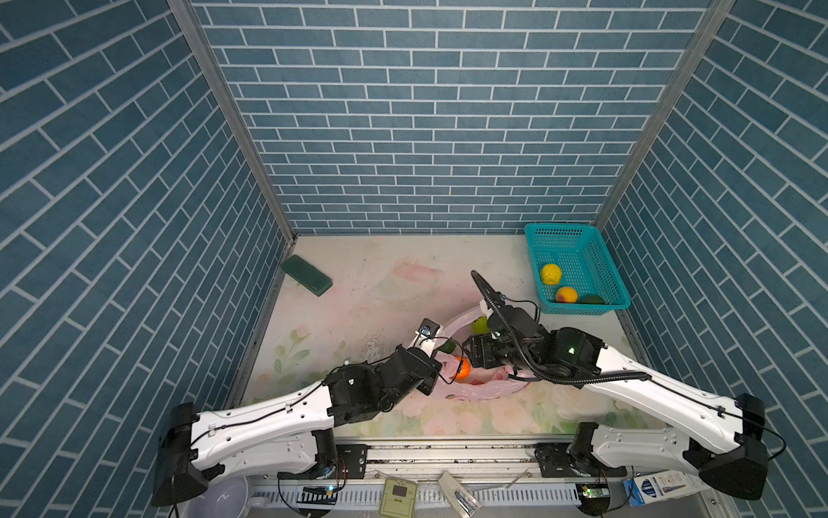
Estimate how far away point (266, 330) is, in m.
0.978
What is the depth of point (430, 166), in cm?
105.1
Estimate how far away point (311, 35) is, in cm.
77.0
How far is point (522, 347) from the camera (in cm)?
51.2
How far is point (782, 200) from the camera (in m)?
0.600
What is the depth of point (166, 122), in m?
0.688
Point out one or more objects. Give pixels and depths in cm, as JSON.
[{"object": "yellow lemon fruit", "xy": [551, 273], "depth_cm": 105.4}, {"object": "green rectangular box", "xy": [316, 281], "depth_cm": 110.1}, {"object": "green digital timer", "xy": [399, 497], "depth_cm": 69.1}, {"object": "white small device", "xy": [462, 500], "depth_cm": 68.8}]
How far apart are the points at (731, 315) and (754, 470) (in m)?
0.441
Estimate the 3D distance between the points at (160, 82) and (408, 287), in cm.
80.0
